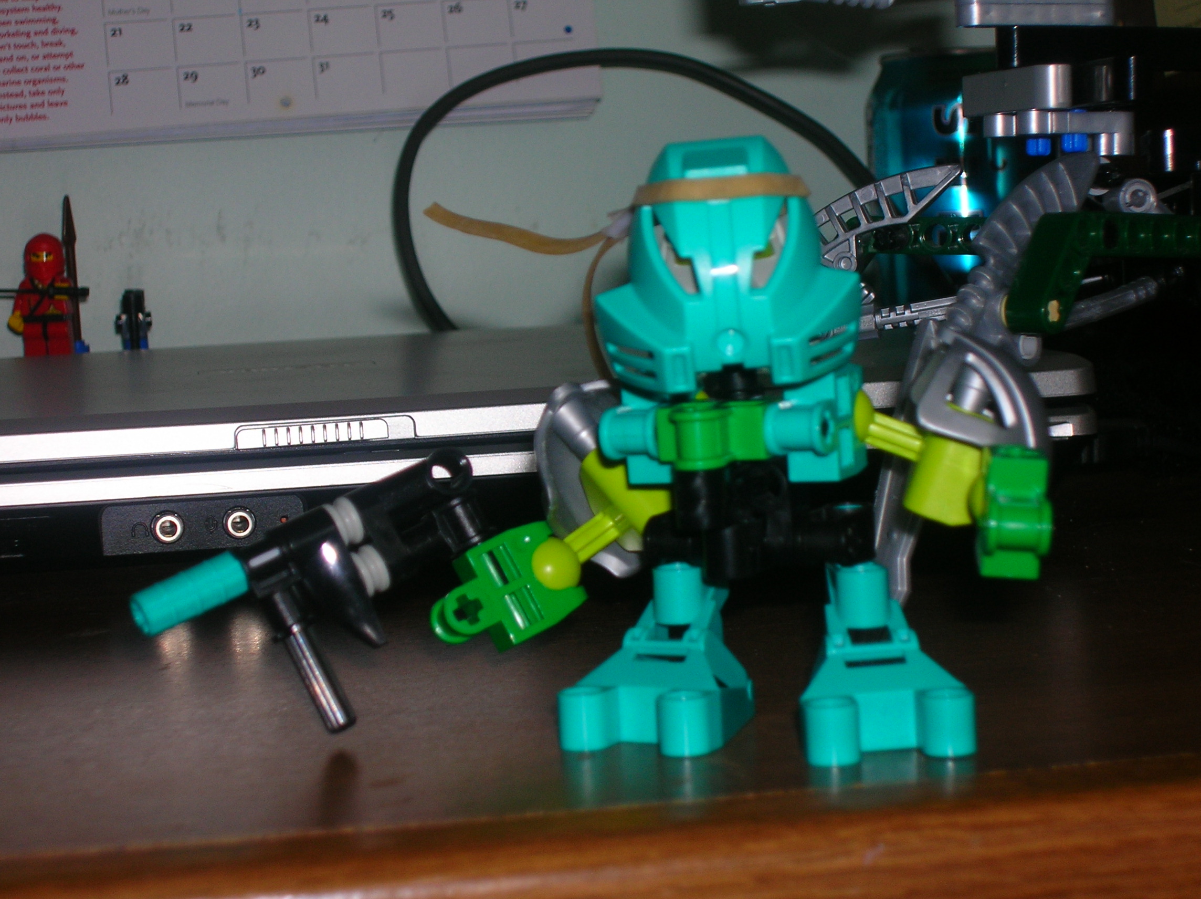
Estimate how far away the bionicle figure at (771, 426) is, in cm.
40.3
